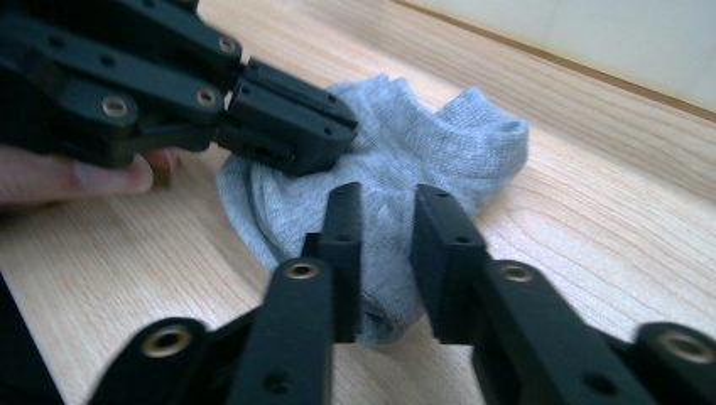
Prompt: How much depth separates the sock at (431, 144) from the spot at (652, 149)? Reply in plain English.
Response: My estimate is 3.6 centimeters.

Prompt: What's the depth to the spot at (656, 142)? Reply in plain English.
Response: I'd say 13.9 centimeters.

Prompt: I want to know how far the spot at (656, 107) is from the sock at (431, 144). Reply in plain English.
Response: Best guess: 11.4 centimeters.

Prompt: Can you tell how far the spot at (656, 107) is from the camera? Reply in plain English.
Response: 14.8 centimeters.

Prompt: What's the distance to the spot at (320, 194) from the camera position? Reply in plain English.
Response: Roughly 10.4 centimeters.

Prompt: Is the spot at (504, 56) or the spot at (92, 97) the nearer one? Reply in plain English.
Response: Going with the spot at (92, 97).

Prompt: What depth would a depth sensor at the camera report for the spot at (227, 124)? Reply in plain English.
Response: The spot at (227, 124) sits about 10.3 centimeters away.

